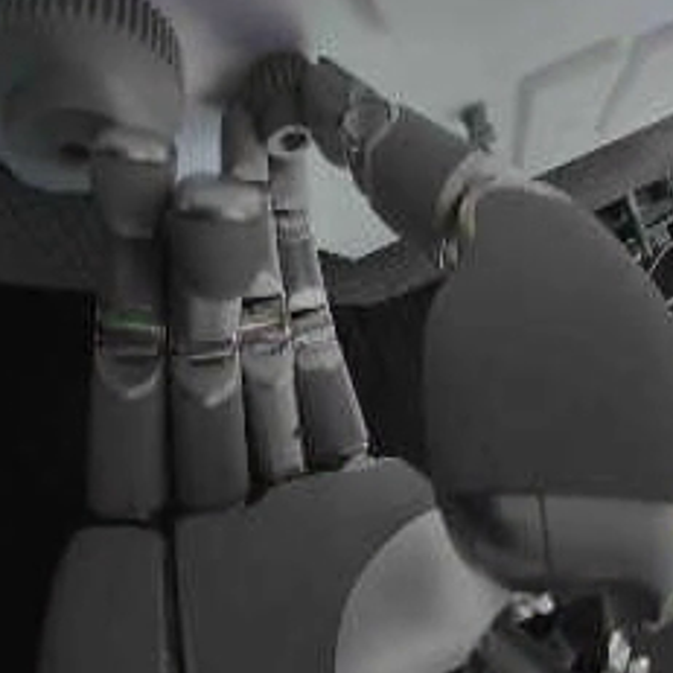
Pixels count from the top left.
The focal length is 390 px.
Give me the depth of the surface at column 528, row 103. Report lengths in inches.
6.0 inches.
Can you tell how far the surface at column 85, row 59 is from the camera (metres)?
0.066 metres.
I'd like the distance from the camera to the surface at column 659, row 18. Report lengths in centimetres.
10.8 centimetres.
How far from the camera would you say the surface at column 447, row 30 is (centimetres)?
9.7 centimetres.
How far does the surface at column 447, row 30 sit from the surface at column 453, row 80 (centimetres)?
4.0 centimetres.
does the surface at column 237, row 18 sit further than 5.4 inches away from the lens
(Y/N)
N.
